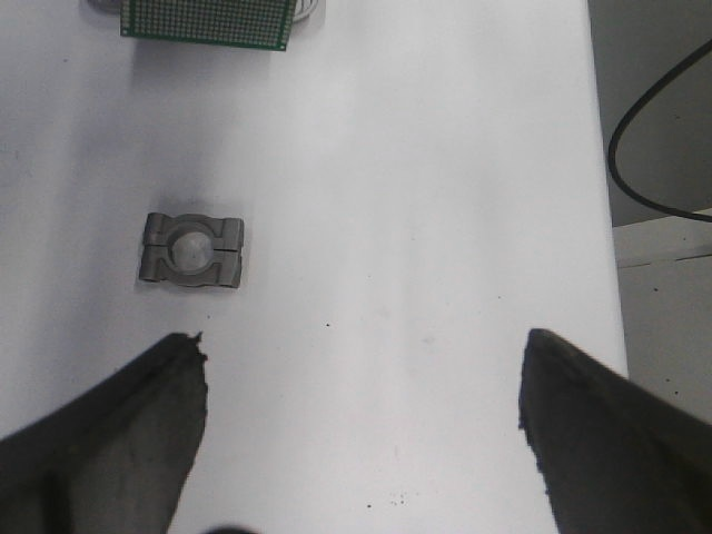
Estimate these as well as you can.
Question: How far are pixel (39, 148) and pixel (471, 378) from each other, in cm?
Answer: ~28.1 centimetres

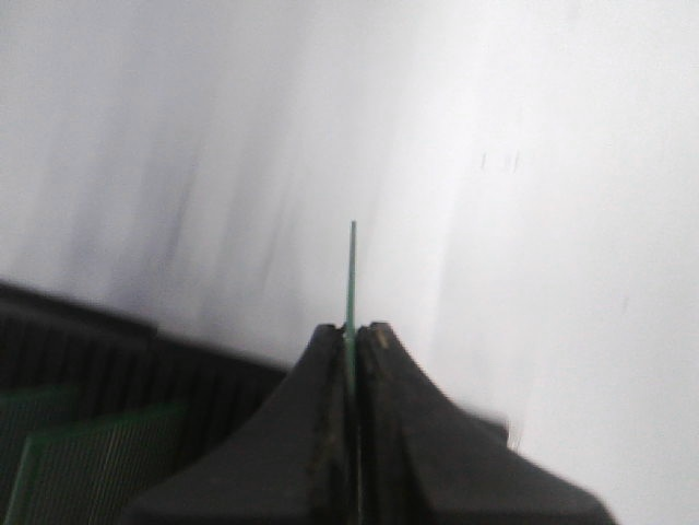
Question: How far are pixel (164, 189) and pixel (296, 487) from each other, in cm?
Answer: ~24.4 centimetres

